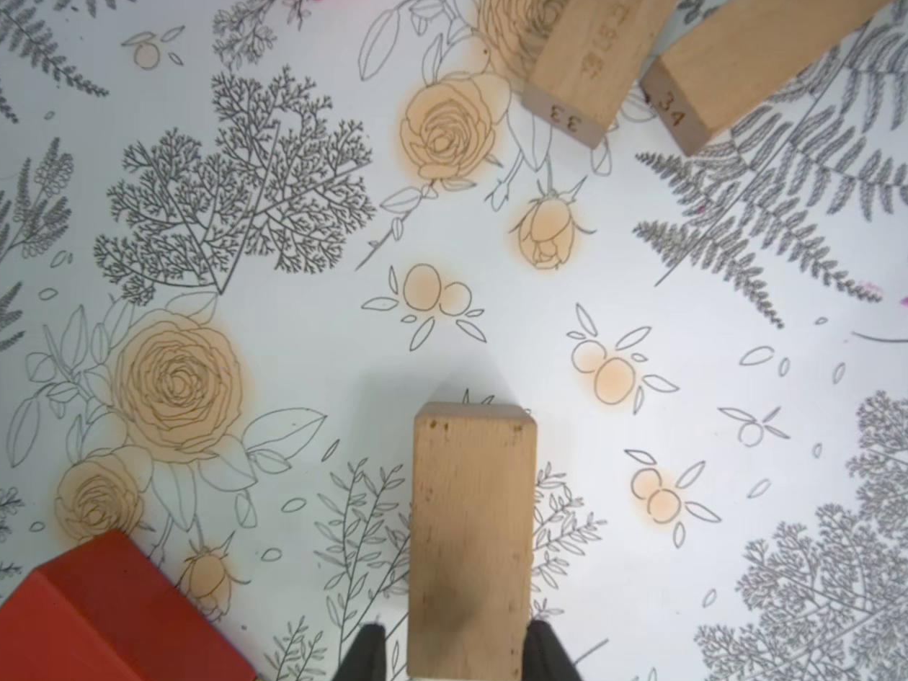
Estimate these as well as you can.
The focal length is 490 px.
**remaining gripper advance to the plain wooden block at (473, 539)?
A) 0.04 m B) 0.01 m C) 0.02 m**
C

